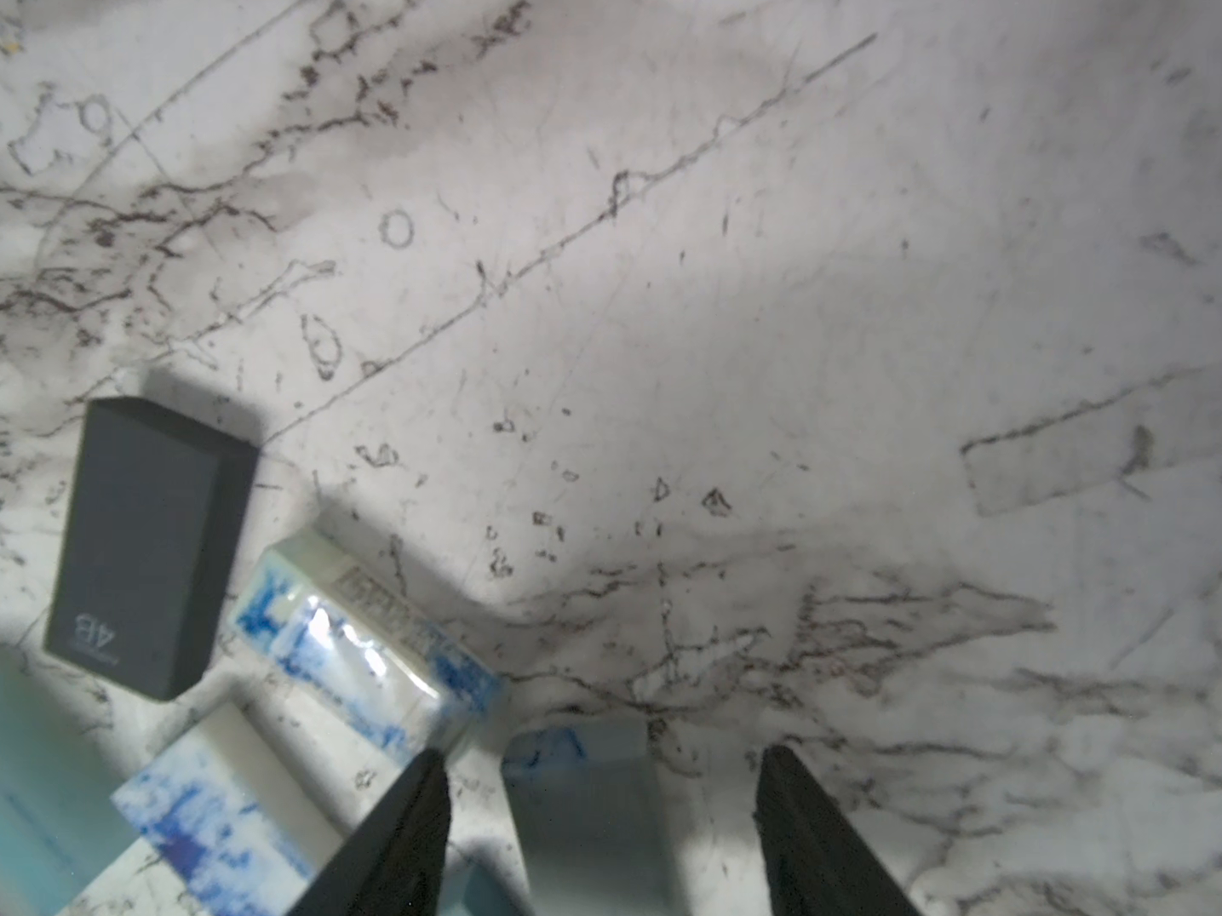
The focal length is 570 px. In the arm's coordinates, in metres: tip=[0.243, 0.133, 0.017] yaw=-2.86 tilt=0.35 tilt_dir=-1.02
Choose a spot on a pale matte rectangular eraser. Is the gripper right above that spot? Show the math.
Pale matte rectangular eraser: pixel (589, 841)
Spot straight below the gripper: (612, 788)
Error right in the image ≈ -0.004 m
Error up in the image ≈ -0.009 m
Image right, in the arm's axes = (cos(yaw), sin(yaw)) = (cos(-2.86), sin(-2.86)) = (-0.961, -0.278)
Image up, in the arm's axes = (-sin(yaw), cos(yaw)) = (0.278, -0.961)
Move = error right · image right + error up · image up = -0.004 · (-0.961, -0.278) + (-0.009) · (0.278, -0.961) = (0.001, 0.010) m
New position = tip + move = (0.243, 0.133) + (0.001, 0.010) = (0.244, 0.143) m
Distance to move = √(0.001² + 0.010²) = 0.010 m
Lined up (within 0.02 m)? 0.010 < 0.02, so yes
